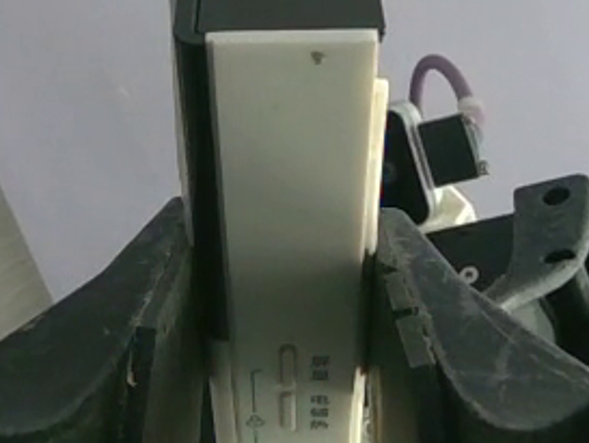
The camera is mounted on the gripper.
Q1. Is it the case that point 499,253 is closer to the camera than point 221,387? True or false?
A1. False.

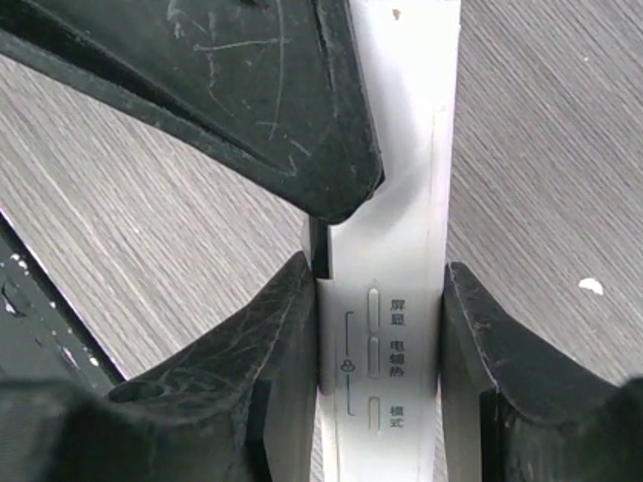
Q2. Is it the case that point 310,110 is closer to the camera than point 421,377? True or false?
A2. True.

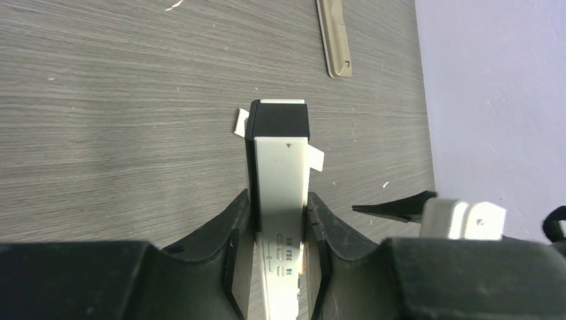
Q3. Is it the case that point 338,20 is closer to the camera than point 279,136? True or false?
A3. False.

